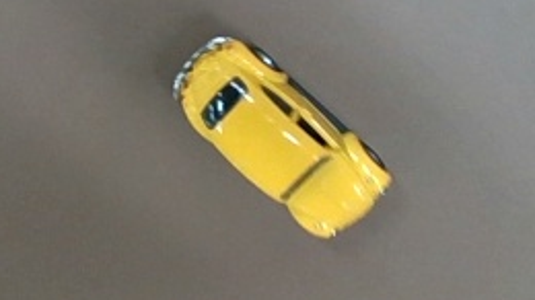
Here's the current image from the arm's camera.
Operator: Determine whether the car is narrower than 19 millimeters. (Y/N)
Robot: N
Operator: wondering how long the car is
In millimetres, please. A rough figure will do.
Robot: Approx. 107 millimeters
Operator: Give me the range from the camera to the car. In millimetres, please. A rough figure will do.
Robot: Approx. 349 millimeters
